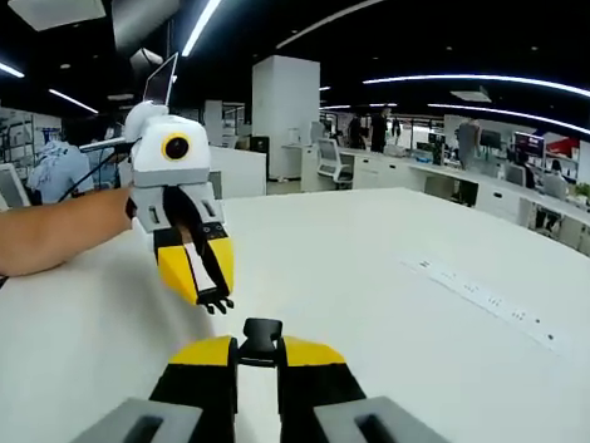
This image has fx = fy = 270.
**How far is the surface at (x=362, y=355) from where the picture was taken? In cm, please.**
19.7 cm

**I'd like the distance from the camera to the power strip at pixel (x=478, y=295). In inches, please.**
11.0 in

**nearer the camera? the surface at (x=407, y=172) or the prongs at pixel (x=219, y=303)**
the prongs at pixel (x=219, y=303)

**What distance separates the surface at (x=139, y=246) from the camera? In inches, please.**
14.3 in

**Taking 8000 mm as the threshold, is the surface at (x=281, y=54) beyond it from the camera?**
no

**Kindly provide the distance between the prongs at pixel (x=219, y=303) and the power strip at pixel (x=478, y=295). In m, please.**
0.321 m

